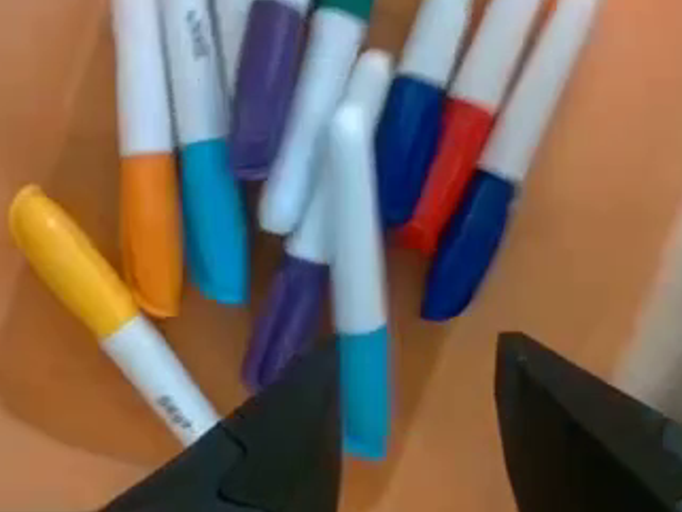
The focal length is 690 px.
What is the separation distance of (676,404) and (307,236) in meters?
0.115

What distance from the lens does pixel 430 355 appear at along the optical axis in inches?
7.16

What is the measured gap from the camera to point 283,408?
78 millimetres

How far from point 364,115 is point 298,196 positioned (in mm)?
23

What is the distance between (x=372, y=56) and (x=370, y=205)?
35 millimetres

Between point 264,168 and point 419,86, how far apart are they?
4.0 cm

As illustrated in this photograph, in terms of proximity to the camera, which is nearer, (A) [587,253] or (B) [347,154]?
(B) [347,154]

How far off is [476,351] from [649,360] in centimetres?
4.8

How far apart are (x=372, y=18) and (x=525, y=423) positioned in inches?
4.49

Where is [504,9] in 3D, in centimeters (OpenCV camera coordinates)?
(3.8, -5.7, 16.0)

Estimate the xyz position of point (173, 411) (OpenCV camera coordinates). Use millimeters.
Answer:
(-40, 37, 165)

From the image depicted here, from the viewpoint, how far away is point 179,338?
17.8 cm

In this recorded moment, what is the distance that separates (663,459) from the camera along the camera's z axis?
0.065m

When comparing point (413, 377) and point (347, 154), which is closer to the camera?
point (347, 154)

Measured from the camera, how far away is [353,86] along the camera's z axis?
155 millimetres

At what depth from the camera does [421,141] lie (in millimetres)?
158

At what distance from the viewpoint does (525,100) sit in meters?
0.163

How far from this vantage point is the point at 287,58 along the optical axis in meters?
0.147

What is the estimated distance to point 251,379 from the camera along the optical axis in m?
0.166

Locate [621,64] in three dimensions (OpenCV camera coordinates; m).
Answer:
(0.071, -0.049, 0.172)
